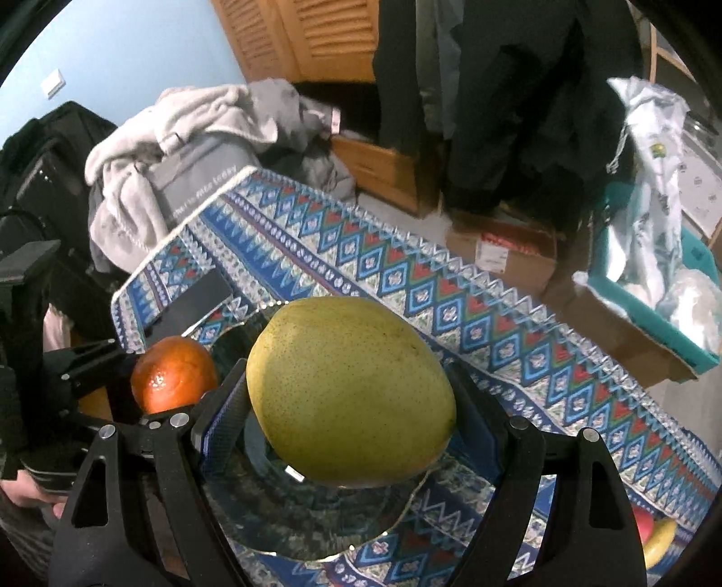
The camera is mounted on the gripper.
closest between the point at 254,146 and the pear at 349,391: The pear at 349,391
nearer the camera, the point at 466,156 or the point at 429,130: The point at 466,156
estimated depth of the point at 372,371: 76 mm
the point at 237,151 depth: 478 mm
distance camera to the point at 193,247: 421 mm
distance camera to the point at 246,253: 393 mm
